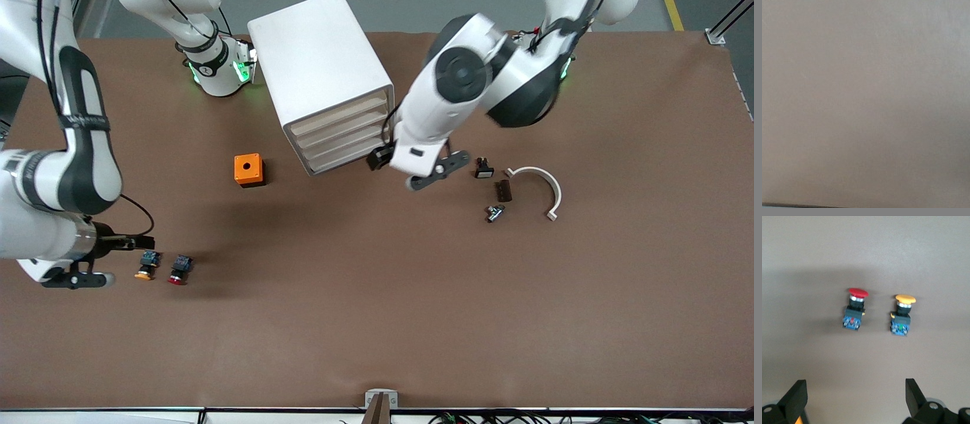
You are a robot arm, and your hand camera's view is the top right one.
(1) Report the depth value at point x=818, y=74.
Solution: 17.9 in.
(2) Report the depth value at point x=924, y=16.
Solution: 17.8 in.
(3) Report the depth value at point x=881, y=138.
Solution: 19.6 in.
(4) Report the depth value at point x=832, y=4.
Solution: 17.0 in.
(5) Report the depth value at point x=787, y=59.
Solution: 17.5 in.
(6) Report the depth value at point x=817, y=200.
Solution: 20.3 in.
